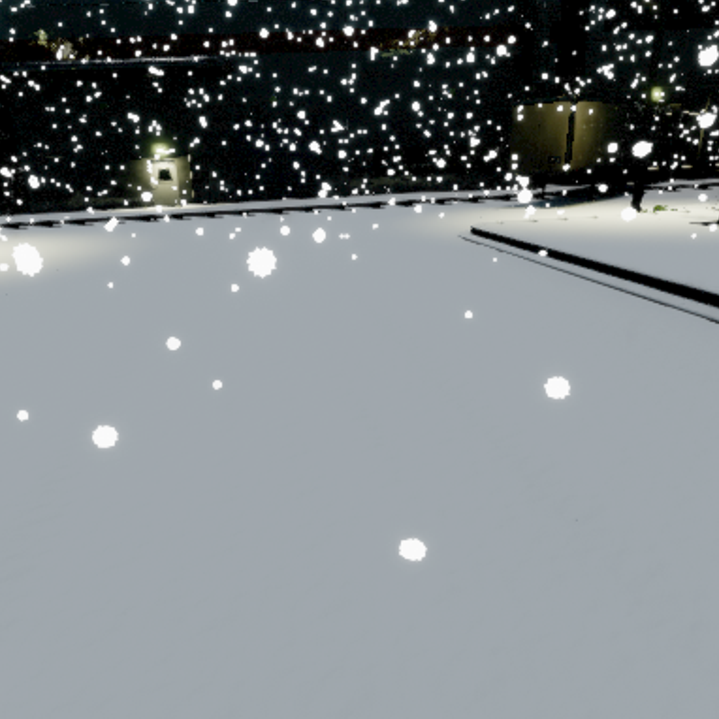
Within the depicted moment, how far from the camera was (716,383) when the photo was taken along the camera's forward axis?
21.7 ft

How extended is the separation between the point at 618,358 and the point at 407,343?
2536 mm

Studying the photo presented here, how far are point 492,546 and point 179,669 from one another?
6.68 feet

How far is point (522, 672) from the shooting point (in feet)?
9.56

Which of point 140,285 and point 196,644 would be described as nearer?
point 196,644

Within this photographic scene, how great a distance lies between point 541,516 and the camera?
4.20 m

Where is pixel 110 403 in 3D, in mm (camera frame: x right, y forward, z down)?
(-2713, 6291, 481)

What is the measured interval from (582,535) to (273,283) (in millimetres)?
9493

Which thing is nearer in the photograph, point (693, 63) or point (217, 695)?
point (217, 695)

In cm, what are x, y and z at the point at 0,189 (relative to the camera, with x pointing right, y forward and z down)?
(-1993, 3223, -943)

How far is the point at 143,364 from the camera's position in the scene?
7.55 metres

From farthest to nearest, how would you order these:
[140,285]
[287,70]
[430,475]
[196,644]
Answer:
[287,70] → [140,285] → [430,475] → [196,644]

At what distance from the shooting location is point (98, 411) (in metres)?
6.06

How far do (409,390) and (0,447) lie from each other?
13.3 ft

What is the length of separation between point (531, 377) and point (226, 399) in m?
3.36

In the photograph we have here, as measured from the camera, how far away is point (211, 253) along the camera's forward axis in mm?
17017

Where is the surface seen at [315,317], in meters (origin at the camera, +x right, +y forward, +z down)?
(-0.74, 9.69, -0.67)

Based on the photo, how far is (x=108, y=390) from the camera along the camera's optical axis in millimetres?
6655

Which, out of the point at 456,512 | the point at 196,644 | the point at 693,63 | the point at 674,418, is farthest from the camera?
the point at 693,63

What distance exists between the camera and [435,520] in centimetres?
415

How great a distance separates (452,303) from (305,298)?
8.67 ft

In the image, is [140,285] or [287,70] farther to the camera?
[287,70]

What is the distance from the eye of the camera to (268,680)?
2838 mm
